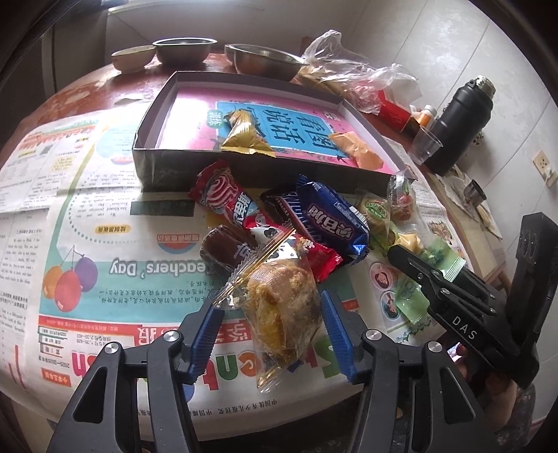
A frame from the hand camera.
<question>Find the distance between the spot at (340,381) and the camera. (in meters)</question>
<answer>0.119 meters.</answer>
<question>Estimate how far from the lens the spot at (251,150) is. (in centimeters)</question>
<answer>15.0 centimeters.</answer>
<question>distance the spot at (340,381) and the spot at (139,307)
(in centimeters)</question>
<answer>14.0 centimeters.</answer>
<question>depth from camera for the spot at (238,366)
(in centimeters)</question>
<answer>11.0 centimeters.</answer>
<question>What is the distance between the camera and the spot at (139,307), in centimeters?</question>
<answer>11.0 centimeters.</answer>
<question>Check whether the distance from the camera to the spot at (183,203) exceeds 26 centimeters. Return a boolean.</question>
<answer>False</answer>
